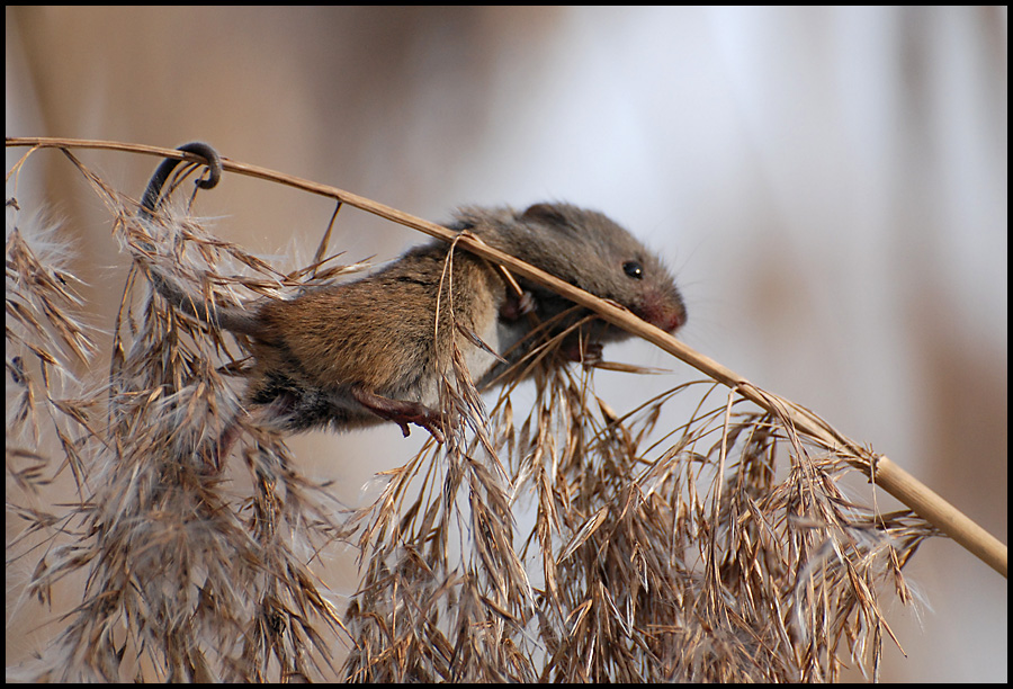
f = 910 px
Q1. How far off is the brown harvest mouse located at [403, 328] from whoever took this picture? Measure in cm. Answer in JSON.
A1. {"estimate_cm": 11.9}

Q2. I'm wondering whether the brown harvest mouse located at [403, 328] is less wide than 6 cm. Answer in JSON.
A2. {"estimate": true}

